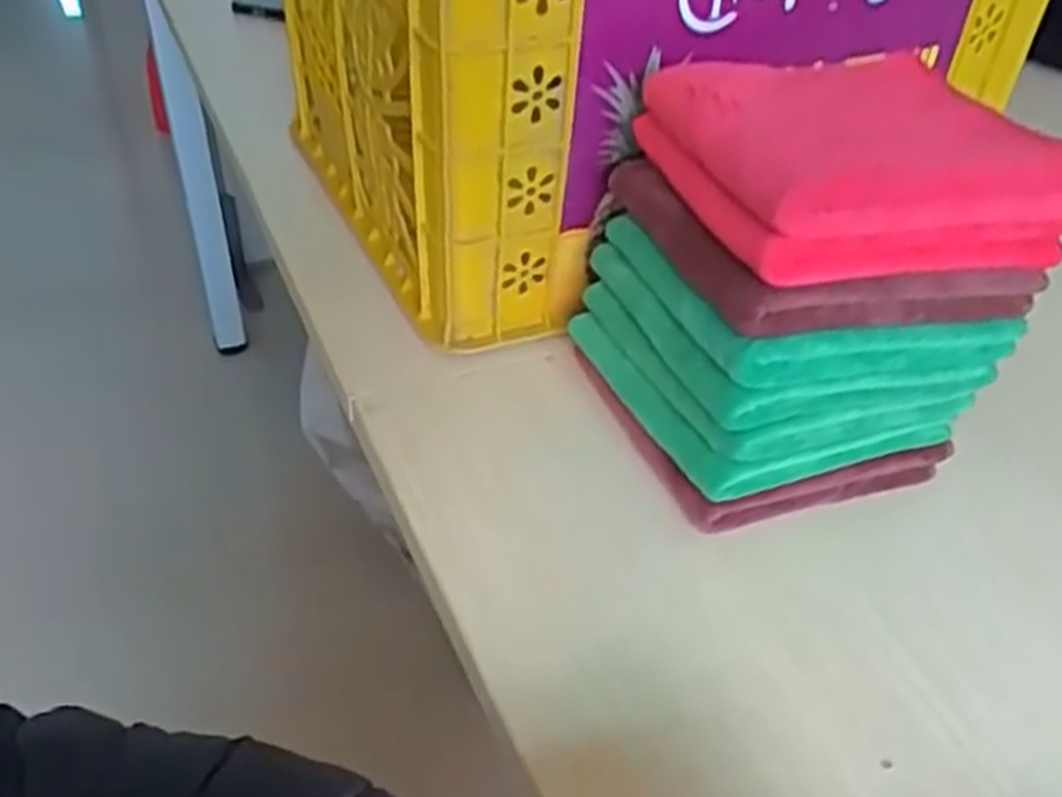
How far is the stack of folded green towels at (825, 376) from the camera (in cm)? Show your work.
Opposite edges: (570, 330), (949, 425)
True span ≈ 23.1 cm
Apparent span = √((949 - 570)² + (425 - 330)²) = 391 px
Focal length ≈ 1010 px
Distance from the camera = focal length × true span / apparent span = 1010 × 23.1 / 391 = 59.7 cm
